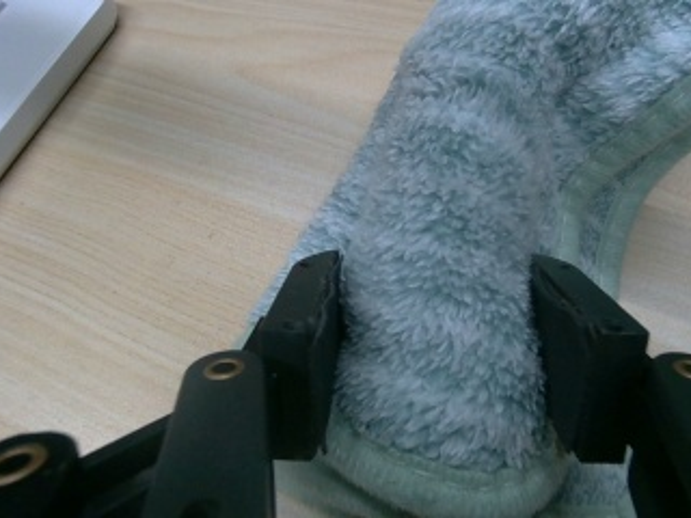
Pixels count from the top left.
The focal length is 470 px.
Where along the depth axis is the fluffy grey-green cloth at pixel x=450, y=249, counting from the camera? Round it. 8 cm
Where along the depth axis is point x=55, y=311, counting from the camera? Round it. 14 cm
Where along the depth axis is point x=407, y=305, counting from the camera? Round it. 8 cm
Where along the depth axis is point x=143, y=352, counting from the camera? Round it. 13 cm
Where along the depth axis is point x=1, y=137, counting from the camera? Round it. 17 cm
